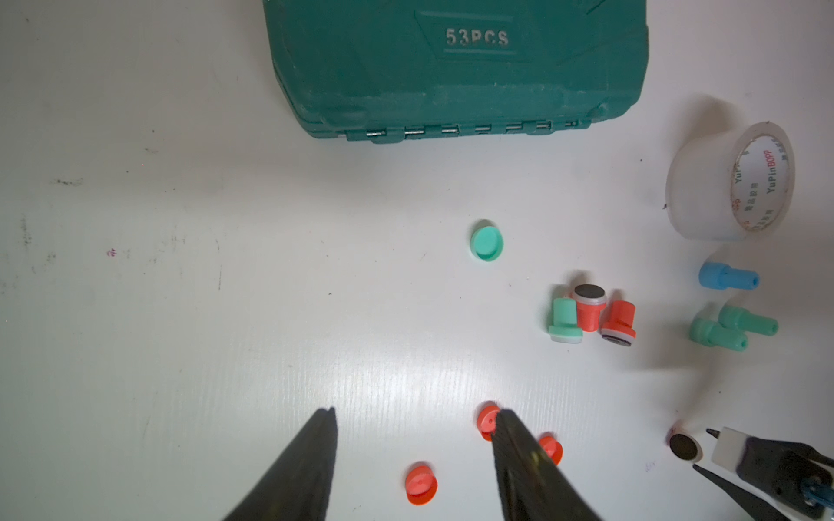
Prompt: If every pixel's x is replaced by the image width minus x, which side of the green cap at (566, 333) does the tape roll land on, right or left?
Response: Left.

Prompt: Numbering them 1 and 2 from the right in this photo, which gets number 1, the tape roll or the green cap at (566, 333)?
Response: The tape roll.

